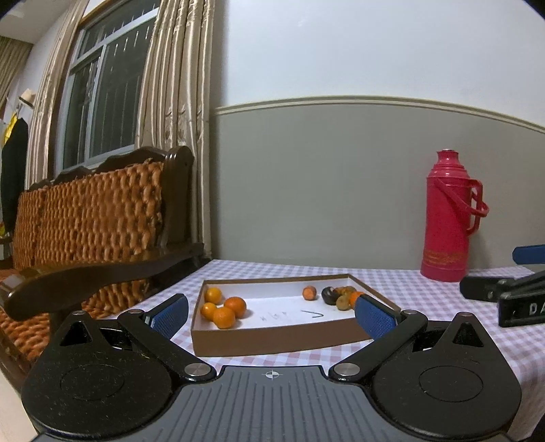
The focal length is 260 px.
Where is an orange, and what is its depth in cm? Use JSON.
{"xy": [237, 304], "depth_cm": 44.2}
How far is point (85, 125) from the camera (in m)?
1.341
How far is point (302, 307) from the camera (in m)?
0.499
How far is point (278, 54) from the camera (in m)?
0.796
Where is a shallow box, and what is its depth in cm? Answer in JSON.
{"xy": [282, 318], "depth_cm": 45.1}
